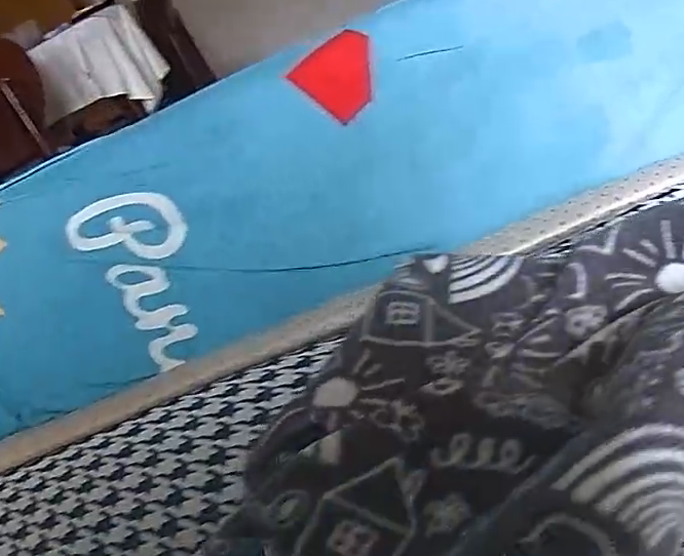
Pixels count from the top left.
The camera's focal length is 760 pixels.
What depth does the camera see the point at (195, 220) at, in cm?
It's 50.6 centimetres away.
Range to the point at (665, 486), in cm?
Depth: 17.6 centimetres.
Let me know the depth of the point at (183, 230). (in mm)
The camera is 508 millimetres from the point at (183, 230).
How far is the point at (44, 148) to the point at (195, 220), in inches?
roughly 52.9 inches
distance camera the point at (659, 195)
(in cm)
Close to 44.8 centimetres.
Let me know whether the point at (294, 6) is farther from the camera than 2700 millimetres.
yes
